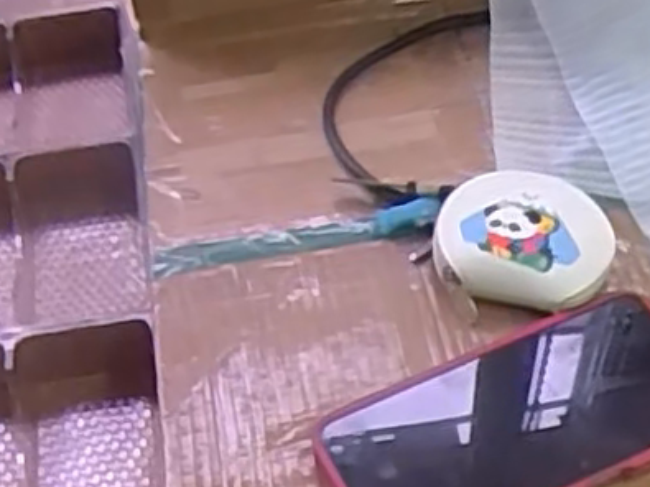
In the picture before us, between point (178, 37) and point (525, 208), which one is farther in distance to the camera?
point (178, 37)

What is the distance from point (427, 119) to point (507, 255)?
13.7 centimetres

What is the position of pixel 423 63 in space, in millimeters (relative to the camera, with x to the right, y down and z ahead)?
(58, -105, 624)

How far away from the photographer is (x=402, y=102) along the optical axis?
1.961ft

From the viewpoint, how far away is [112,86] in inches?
30.62

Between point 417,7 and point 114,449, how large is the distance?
0.325m

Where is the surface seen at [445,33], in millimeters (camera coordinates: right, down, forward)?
(71, -125, 634)

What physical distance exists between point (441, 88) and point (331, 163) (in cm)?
8.7

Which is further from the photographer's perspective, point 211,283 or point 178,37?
point 178,37

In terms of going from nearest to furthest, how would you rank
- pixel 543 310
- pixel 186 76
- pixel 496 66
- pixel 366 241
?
1. pixel 543 310
2. pixel 366 241
3. pixel 496 66
4. pixel 186 76

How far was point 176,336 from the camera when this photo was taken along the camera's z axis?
49.0 cm

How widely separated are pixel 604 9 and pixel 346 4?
6.91 inches

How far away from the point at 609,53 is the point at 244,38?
0.729 ft

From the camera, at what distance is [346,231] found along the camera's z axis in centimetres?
52.2

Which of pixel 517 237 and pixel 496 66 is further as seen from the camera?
pixel 496 66

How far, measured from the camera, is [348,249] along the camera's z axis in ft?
1.686

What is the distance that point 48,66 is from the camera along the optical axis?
32.00 inches

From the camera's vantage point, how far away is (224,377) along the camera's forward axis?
473 millimetres

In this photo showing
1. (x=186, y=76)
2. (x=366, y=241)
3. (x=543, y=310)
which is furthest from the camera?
(x=186, y=76)

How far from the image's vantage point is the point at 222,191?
1.831ft

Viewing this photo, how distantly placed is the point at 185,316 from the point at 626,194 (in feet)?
0.746

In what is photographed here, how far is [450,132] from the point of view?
0.569 metres

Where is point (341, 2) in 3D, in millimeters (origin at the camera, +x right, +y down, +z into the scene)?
(10, -148, 654)
